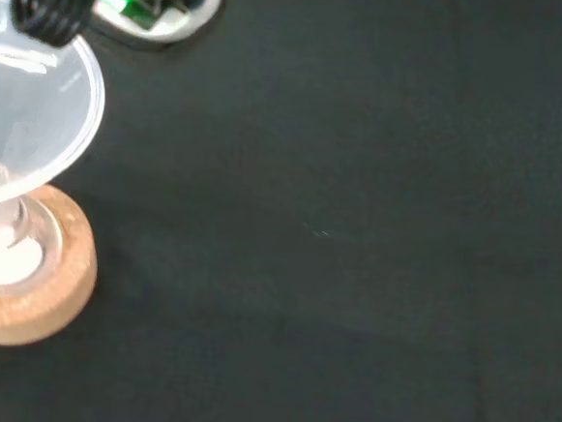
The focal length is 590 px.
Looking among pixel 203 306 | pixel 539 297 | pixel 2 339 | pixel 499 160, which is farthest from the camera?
pixel 499 160

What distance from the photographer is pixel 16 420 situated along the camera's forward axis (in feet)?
0.957

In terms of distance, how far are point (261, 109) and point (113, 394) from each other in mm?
207

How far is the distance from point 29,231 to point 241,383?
0.133 metres

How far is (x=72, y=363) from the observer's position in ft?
1.013

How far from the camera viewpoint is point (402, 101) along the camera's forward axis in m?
0.437

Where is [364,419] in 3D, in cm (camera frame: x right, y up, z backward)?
(4.5, -11.3, -32.1)

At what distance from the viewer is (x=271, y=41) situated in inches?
17.43

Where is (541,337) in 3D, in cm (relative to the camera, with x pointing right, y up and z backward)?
(16.0, -7.8, -36.4)

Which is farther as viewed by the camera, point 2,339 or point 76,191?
point 76,191

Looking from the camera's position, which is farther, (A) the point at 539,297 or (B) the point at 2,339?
(A) the point at 539,297

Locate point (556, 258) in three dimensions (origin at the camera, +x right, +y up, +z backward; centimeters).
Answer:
(18.4, -3.2, -39.5)

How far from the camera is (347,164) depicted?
40.0 centimetres

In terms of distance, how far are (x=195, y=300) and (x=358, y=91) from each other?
0.656 feet

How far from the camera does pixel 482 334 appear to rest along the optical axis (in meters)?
0.358

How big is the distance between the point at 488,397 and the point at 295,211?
15.6cm

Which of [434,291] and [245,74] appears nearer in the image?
[434,291]

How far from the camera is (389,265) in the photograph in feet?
1.209

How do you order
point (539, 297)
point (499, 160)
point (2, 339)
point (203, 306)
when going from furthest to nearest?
point (499, 160) > point (539, 297) > point (203, 306) > point (2, 339)

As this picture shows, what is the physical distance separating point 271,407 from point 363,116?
0.213 m

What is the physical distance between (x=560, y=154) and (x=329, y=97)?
0.178 meters

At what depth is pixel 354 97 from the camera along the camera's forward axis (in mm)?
430

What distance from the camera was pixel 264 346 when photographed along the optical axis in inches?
13.00
